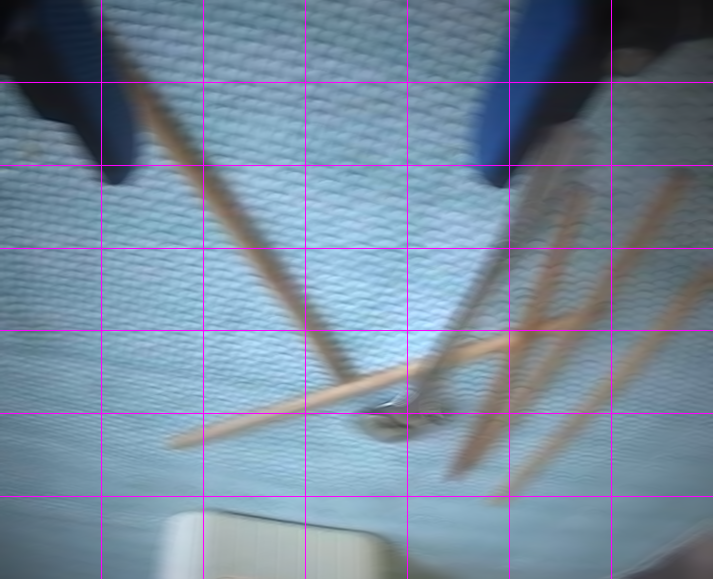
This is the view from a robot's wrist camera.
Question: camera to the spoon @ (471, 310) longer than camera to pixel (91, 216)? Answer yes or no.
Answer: Yes

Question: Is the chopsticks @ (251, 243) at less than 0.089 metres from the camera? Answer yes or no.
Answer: No

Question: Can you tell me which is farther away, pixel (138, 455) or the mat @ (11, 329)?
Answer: Pixel (138, 455)

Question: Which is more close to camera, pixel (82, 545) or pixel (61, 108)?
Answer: Pixel (61, 108)

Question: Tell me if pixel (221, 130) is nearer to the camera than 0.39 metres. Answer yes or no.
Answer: Yes

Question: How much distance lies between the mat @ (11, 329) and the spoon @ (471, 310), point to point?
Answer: Approx. 0.209 metres

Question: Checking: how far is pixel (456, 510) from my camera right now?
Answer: Approx. 0.402 metres

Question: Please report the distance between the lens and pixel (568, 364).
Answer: Approx. 0.282 metres

